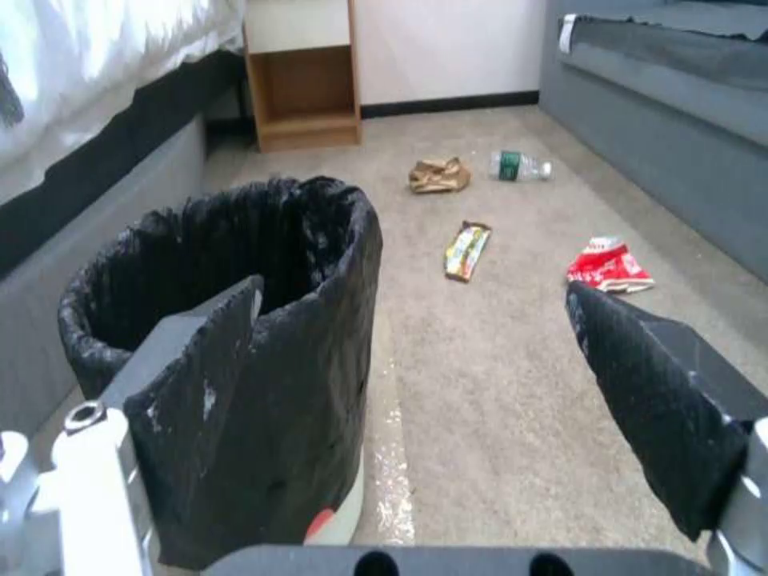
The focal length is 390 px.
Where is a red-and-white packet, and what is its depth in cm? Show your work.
Location: (609, 264)
Endpoints: (578, 254), (650, 276)
Size in pixels = √((650 - 578)² + (276 - 254)²) = 75 px
Physical size ≈ 14.7 cm
Distance = focal length × physical size / size in pixels = 390 × 14.7 / 75 = 76.4 cm
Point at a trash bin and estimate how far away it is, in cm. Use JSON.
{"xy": [312, 384], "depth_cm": 28.7}
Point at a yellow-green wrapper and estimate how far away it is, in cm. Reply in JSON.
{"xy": [467, 250], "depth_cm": 87.9}
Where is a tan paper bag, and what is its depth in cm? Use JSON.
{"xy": [438, 175], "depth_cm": 112.2}
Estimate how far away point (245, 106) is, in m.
1.71
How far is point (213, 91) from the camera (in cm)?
127.7
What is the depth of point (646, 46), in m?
0.97
